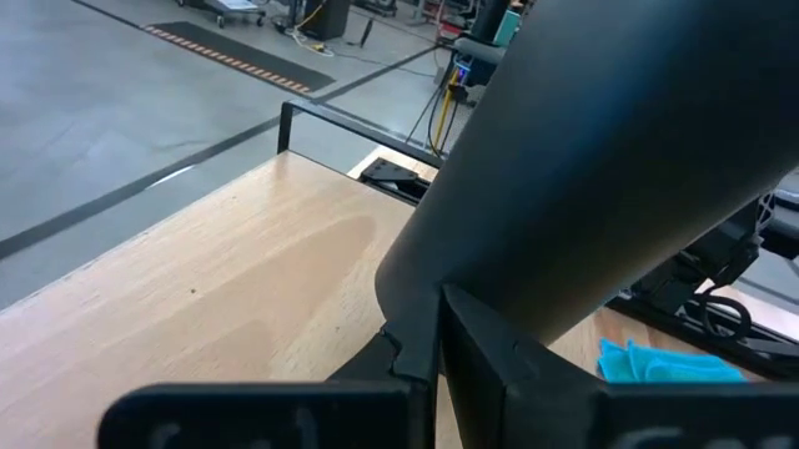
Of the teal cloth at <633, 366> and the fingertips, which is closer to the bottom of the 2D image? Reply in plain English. The teal cloth at <633, 366> is closer to the bottom edge than the fingertips.
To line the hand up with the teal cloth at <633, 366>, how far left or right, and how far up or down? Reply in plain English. That's 0.206 m to the right and 0.195 m down.
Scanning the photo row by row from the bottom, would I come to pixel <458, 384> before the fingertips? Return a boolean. True.
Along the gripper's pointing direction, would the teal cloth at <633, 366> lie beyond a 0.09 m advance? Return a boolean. true
